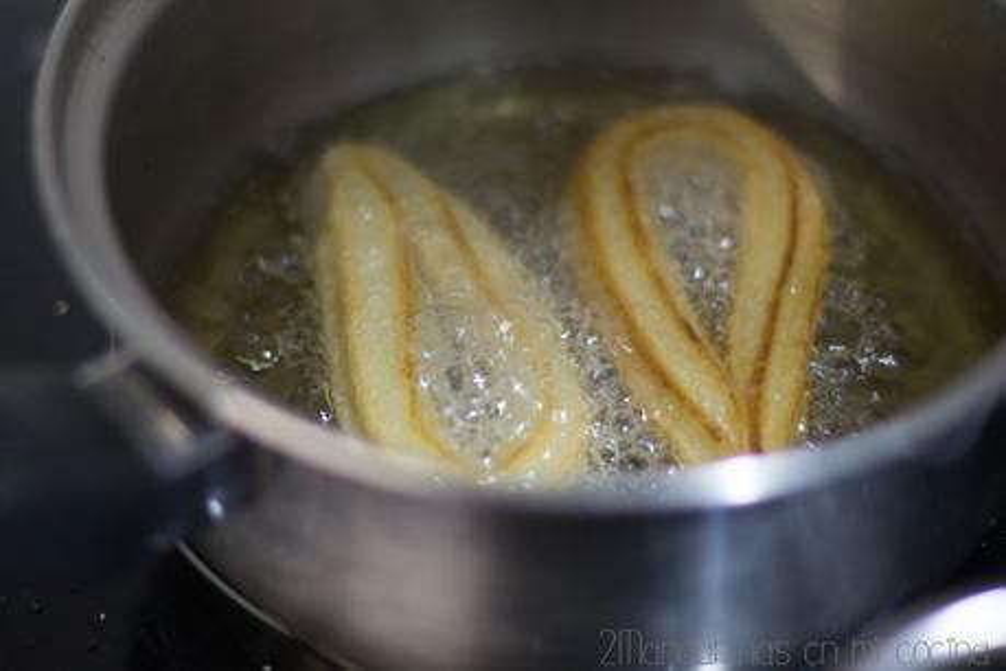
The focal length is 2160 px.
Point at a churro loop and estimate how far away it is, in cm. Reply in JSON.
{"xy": [658, 286], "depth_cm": 46.6}
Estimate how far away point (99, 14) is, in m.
0.423
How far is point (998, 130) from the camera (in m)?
0.483
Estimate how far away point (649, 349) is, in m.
0.454
